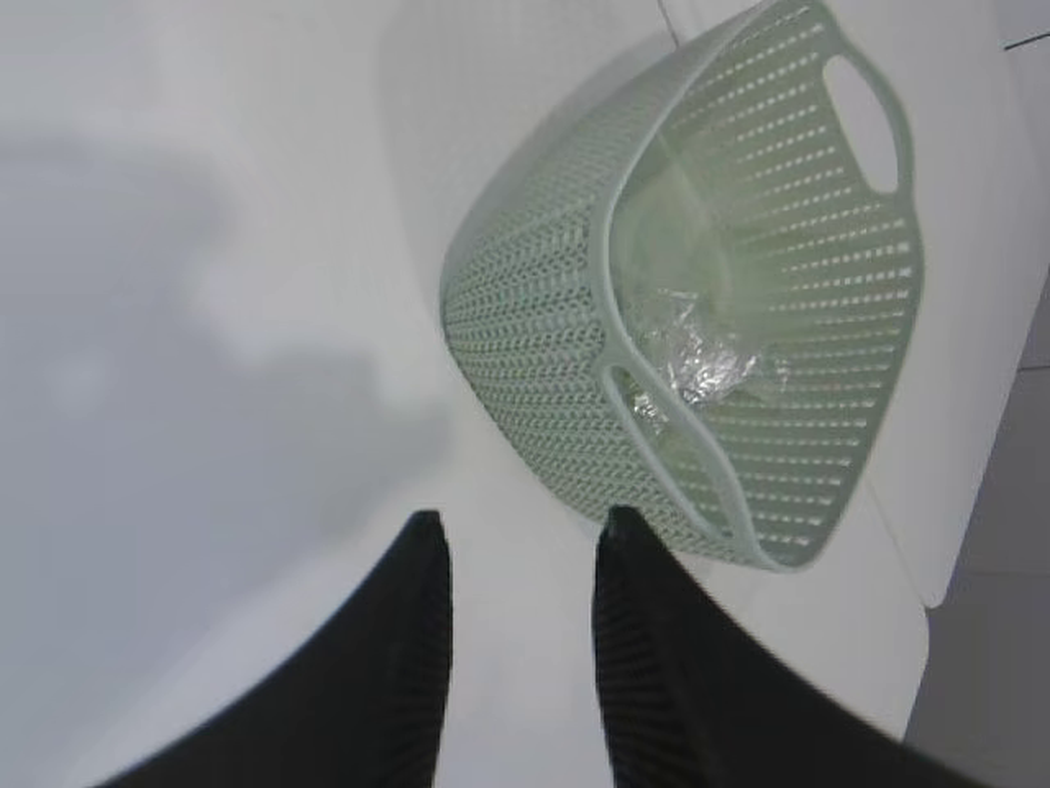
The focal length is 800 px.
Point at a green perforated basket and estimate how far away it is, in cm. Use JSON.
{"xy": [542, 312], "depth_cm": 23.0}
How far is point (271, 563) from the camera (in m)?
0.232
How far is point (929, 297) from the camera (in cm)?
59.0
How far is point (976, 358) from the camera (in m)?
0.638
